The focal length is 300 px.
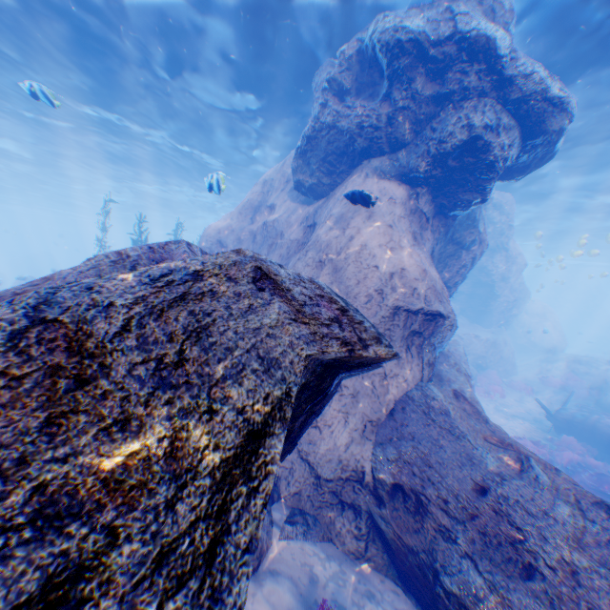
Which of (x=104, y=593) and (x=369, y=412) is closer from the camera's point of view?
(x=104, y=593)

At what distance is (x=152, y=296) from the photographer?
5.16ft

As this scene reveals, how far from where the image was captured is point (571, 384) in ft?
64.9

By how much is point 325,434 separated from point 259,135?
15.6 meters

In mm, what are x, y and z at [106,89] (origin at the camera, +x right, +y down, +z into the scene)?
(-8674, -9423, 13312)

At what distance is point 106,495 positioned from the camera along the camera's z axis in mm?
1086

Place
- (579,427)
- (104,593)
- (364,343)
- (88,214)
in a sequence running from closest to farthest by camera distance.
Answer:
(104,593) < (364,343) < (579,427) < (88,214)

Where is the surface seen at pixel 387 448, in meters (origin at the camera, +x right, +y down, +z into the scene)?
(1.39, 2.41, 5.13)

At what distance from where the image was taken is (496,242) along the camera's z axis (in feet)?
67.2

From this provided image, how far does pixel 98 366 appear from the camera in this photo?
1304 millimetres

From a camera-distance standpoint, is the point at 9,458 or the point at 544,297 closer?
the point at 9,458

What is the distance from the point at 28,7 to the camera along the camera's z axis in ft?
30.7

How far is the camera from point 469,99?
6.75m

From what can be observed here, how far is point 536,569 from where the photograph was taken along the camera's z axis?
11.6ft

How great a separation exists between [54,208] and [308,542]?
60.7 metres

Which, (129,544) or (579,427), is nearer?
(129,544)

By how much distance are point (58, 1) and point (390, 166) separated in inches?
432

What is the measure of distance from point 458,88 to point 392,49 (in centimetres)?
174

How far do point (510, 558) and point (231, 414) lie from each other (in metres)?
4.47

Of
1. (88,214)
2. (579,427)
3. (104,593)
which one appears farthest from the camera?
(88,214)

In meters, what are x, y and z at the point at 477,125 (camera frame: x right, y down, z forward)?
(3.76, -3.93, 6.66)

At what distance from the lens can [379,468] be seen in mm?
4965

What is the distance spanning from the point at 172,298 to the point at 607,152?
66.8ft
